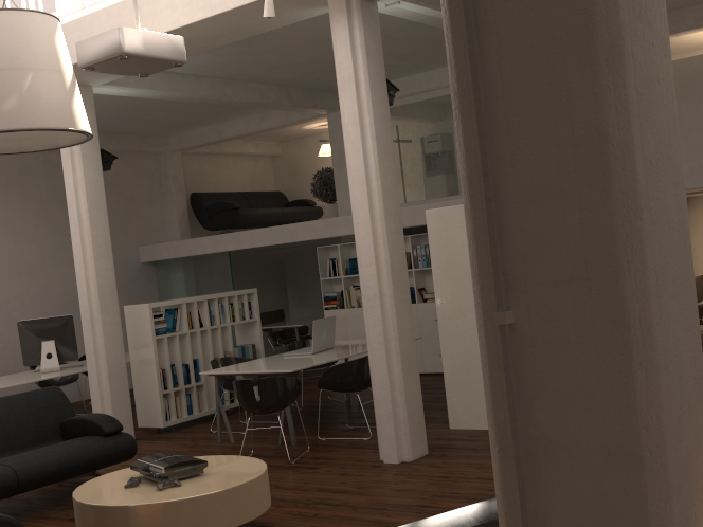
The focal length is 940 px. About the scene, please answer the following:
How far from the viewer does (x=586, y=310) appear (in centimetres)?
204

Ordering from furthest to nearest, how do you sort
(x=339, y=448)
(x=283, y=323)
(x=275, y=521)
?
(x=283, y=323) > (x=339, y=448) > (x=275, y=521)

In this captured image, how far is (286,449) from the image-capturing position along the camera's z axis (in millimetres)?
10496

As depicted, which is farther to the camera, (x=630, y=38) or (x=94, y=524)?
(x=94, y=524)

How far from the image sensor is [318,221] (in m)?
17.2

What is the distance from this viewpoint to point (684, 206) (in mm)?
2247

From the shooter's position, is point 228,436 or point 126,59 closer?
point 126,59

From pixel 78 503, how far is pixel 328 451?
413cm

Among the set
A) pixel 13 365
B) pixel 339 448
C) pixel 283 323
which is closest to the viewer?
pixel 339 448

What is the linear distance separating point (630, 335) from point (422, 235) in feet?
49.0

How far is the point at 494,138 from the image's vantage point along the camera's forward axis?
2.13 m

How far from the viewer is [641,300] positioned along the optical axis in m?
2.00

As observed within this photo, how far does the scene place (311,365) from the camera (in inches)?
461

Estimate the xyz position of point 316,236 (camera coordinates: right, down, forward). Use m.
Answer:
(-0.66, -0.50, 17.29)

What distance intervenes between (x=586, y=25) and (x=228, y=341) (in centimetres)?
1301

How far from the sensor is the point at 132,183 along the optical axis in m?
20.1

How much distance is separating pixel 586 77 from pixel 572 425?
0.75 m

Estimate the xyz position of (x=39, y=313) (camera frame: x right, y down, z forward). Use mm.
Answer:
(-6019, 969, 17880)

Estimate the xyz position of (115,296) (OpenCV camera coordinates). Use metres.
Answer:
(-3.28, 0.46, 12.95)

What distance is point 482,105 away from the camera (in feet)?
6.95

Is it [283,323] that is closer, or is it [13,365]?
[13,365]

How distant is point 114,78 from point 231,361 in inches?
168

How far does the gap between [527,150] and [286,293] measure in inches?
868
